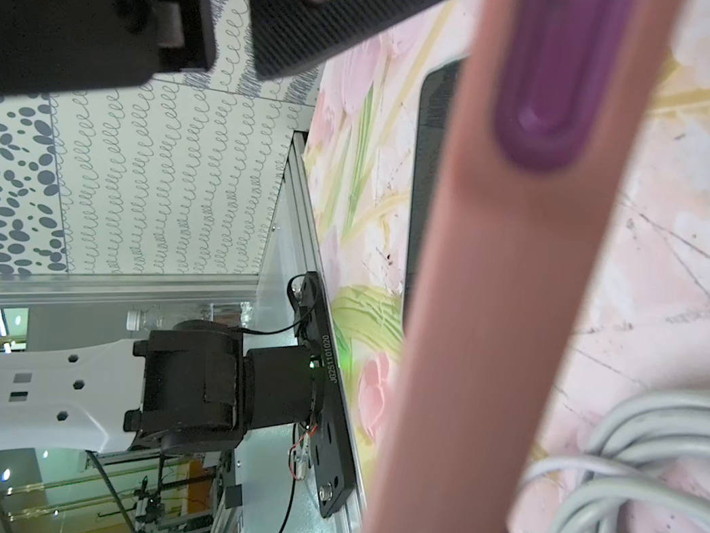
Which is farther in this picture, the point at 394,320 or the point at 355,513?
the point at 355,513

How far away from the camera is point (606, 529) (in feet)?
0.472

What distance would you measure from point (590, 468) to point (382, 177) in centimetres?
23.5

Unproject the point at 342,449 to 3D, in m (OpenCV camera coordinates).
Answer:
(-0.005, 0.133, 0.388)

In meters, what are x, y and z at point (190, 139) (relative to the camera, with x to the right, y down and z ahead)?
(-0.201, -0.152, 0.600)

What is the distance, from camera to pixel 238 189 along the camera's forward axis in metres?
0.675

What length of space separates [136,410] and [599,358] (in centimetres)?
32.9

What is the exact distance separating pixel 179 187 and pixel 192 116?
0.366ft

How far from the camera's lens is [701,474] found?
120 mm

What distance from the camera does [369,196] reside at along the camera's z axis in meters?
0.358

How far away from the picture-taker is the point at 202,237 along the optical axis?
733mm

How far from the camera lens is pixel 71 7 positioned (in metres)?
0.066

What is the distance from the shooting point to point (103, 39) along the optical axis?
0.071m

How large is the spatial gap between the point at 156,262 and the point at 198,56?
690 mm

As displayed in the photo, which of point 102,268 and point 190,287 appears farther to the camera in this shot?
point 190,287

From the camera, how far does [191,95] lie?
21.80 inches
